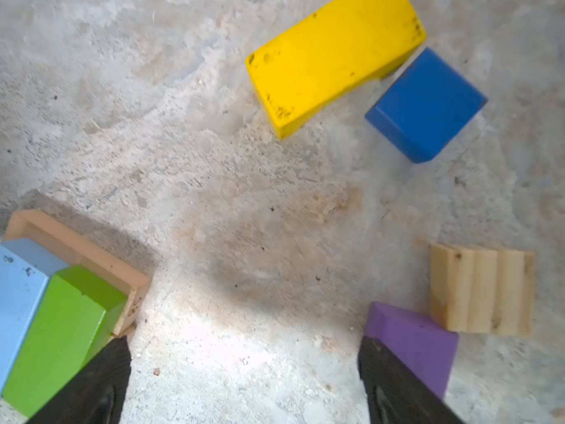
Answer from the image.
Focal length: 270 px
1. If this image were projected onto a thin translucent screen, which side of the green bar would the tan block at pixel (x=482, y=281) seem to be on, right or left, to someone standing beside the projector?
Right.
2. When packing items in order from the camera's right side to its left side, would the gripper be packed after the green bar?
No.
